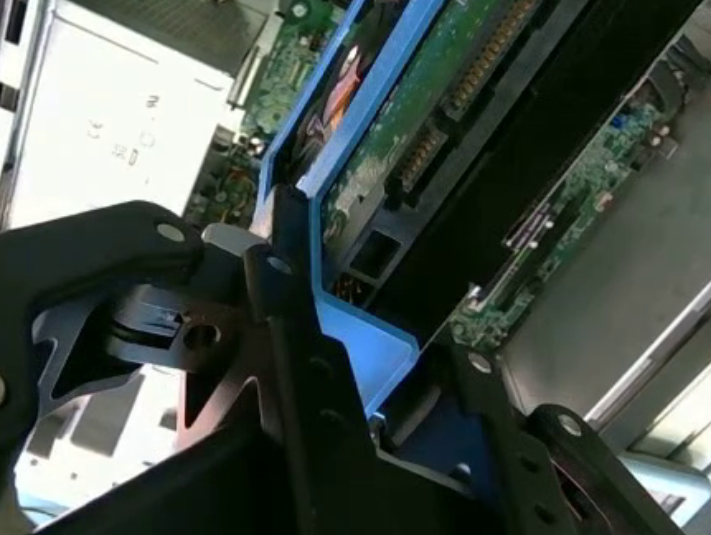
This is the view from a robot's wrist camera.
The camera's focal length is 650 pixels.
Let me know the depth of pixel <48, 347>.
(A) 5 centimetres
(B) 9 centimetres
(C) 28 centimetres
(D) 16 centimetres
(B) 9 centimetres
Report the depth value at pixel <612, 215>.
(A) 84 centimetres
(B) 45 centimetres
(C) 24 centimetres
(B) 45 centimetres
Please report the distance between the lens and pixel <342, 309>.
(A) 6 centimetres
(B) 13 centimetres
(B) 13 centimetres
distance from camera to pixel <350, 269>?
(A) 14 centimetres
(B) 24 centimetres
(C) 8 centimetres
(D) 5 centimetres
(A) 14 centimetres
